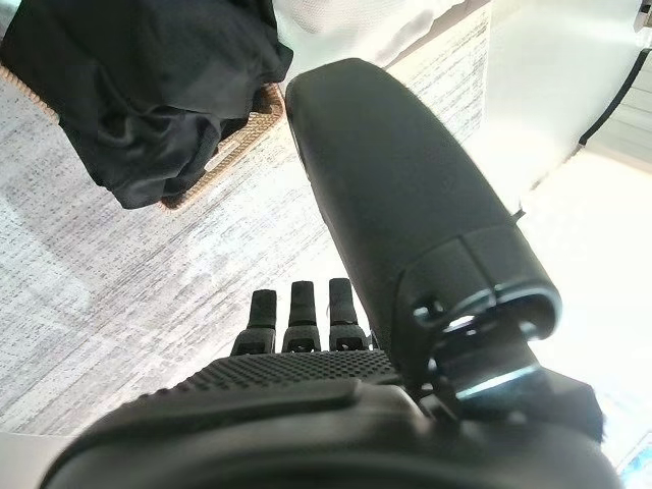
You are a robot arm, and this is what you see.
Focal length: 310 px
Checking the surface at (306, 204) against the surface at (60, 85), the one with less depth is the surface at (60, 85).
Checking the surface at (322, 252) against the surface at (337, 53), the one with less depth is the surface at (337, 53).
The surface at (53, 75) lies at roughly 37.8 centimeters from the camera.
